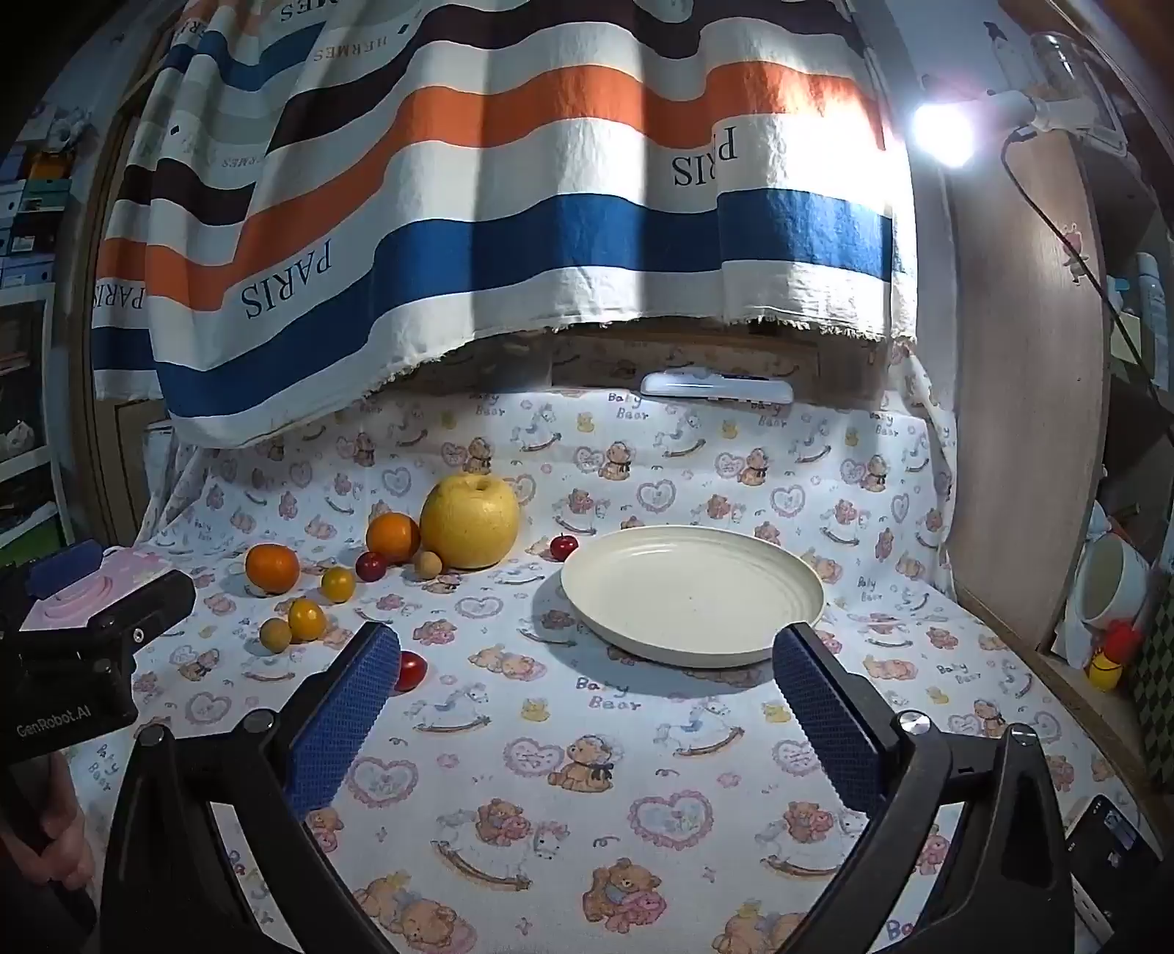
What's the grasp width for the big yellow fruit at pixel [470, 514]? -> Around 84 millimetres.
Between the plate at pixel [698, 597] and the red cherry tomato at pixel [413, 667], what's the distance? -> Around 210 millimetres.
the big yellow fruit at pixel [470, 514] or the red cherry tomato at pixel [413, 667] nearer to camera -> The red cherry tomato.
